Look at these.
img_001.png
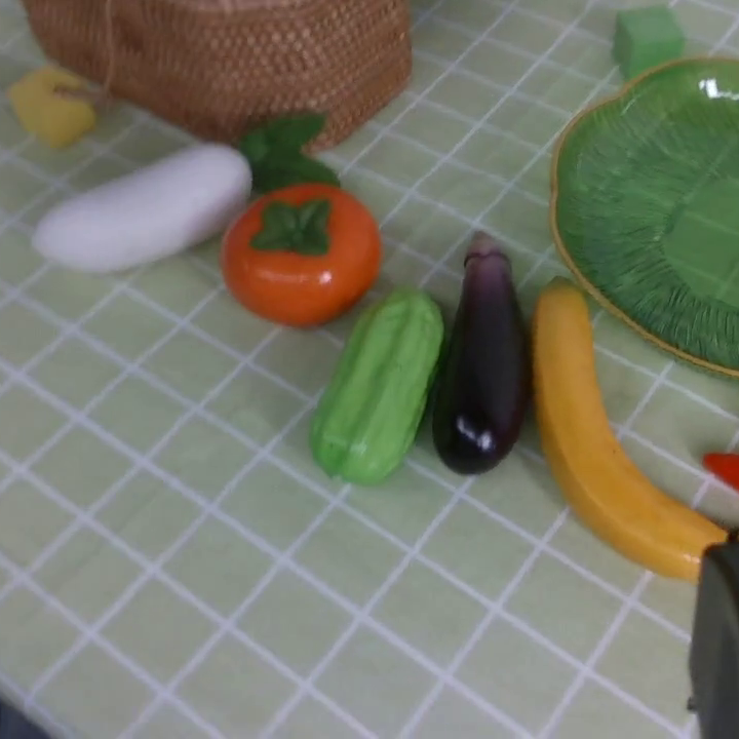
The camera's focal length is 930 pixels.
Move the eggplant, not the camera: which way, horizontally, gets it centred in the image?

left

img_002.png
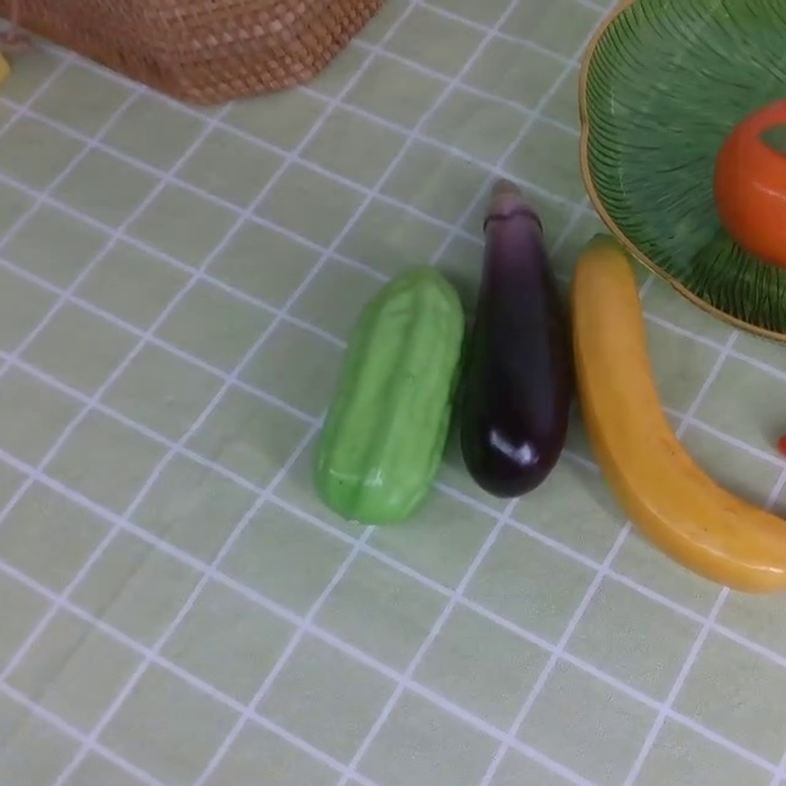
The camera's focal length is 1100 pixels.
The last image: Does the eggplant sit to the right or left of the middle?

right

